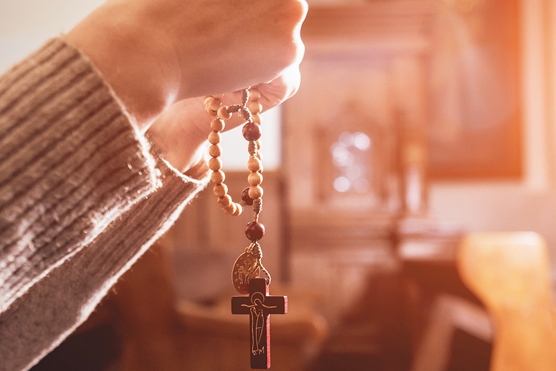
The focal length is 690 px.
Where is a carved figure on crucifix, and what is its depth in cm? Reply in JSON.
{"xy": [257, 321], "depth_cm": 36.5}
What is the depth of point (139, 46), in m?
0.275
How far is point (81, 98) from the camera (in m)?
0.265
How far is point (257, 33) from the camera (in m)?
0.296
